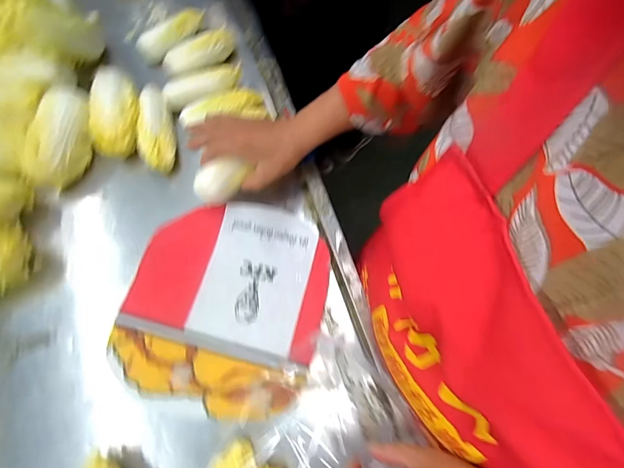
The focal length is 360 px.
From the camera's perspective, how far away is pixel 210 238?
48.0cm

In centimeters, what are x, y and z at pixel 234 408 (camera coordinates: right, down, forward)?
(-8.8, 20.0, 40.7)

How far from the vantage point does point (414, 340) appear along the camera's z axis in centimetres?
29.3

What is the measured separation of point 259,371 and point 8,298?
1.142ft

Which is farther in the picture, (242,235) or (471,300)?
(242,235)

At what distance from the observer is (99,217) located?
0.517 metres

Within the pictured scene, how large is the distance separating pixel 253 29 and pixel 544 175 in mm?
573

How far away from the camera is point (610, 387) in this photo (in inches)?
6.19

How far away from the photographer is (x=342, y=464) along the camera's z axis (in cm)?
36.7

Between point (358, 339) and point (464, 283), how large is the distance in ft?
0.874

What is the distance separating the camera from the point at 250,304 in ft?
1.511

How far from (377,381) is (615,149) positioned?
0.352m

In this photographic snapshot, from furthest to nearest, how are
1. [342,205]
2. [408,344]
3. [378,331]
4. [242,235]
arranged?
[342,205] → [242,235] → [378,331] → [408,344]

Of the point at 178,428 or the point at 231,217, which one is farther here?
the point at 231,217

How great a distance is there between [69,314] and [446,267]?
47.8 cm

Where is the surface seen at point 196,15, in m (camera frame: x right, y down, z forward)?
(-0.187, -0.353, 0.573)

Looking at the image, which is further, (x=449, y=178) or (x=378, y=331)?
(x=378, y=331)

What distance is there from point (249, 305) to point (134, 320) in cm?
14.4

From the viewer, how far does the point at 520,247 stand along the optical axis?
7.03 inches

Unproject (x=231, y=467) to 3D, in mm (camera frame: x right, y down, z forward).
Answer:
(-82, 239, 363)

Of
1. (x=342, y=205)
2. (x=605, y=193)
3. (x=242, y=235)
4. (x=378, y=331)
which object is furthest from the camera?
(x=342, y=205)

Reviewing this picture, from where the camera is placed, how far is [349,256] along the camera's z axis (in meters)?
0.456

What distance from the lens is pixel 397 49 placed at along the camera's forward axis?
36.4 centimetres
